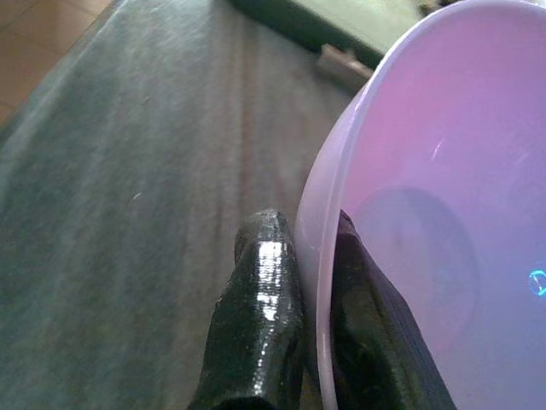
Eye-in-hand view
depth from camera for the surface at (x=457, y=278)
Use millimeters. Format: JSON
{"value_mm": 137}

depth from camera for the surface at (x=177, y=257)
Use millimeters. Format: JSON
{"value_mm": 106}

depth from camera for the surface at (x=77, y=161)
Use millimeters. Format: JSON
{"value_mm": 106}

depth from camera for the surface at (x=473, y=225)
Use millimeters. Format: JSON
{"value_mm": 141}

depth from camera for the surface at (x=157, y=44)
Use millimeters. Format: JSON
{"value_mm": 153}

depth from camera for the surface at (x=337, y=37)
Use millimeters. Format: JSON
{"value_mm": 230}

